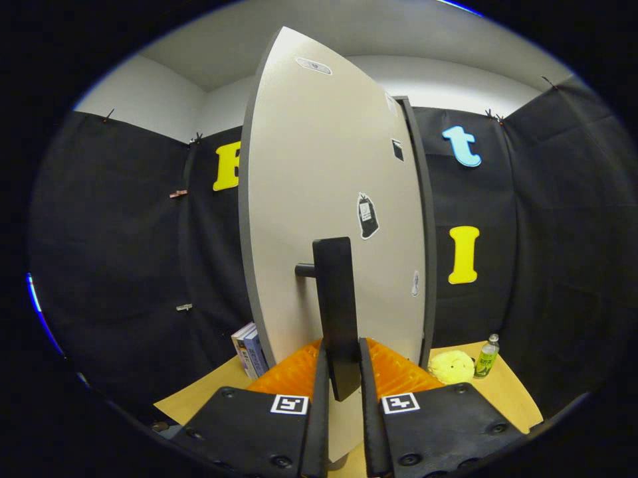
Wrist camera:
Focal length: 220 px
Question: What distance is the small green bottle at (486,356) from the camera at? [centimetres]
Answer: 34.4 centimetres

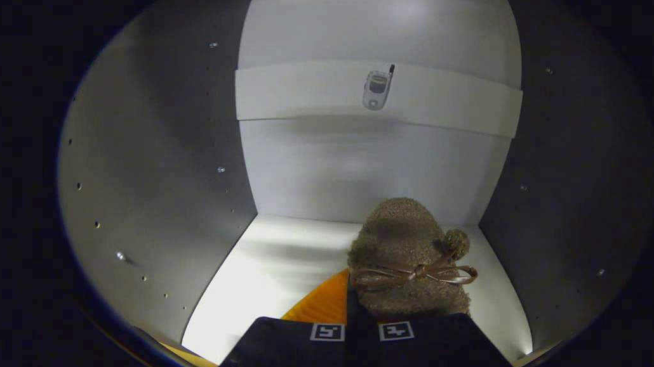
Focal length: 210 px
Question: What distance is the open white shoe cabinet at (364,166) from the camera at? [centimetres]
Answer: 23.2 centimetres

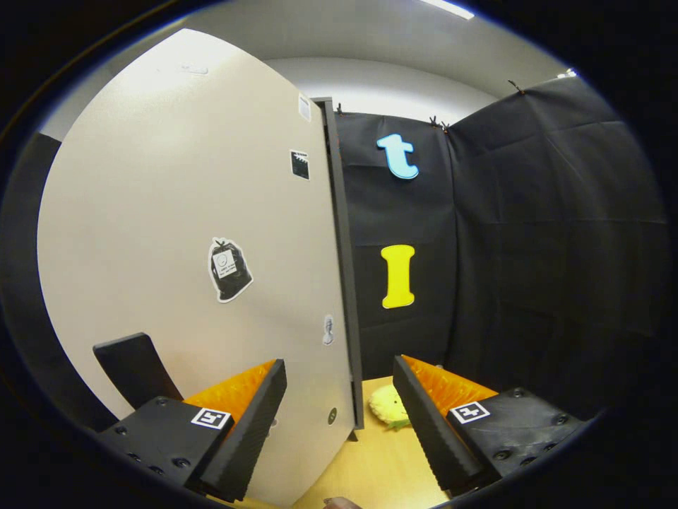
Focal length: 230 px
Question: What distance is the spot at pixel (478,198) from the camera at? [centimetres]
Answer: 91.7 centimetres

